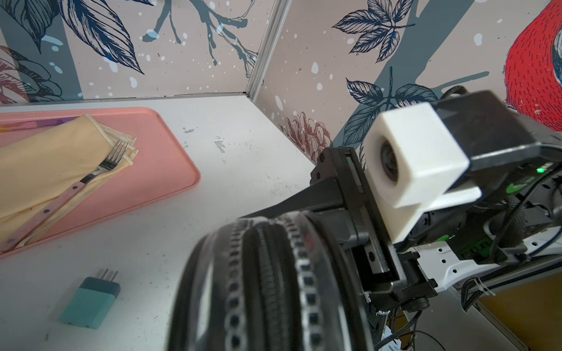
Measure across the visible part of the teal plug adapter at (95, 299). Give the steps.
True size ~ 4.4 cm
Opposite edges: (77, 289), (109, 308)
Apparent size = sqrt((109 - 77)**2 + (308 - 289)**2) = 37 px
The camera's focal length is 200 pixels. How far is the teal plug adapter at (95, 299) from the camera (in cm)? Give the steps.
Depth = focal length * true size / apparent size = 200 * 4.4 / 37 = 23.8 cm
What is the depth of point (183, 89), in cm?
67.5
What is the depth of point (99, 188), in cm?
35.3
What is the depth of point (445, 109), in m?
0.075
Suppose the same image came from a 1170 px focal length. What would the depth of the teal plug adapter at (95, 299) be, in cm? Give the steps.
Depth = focal length * true size / apparent size = 1170 * 4.4 / 37 = 139.1 cm
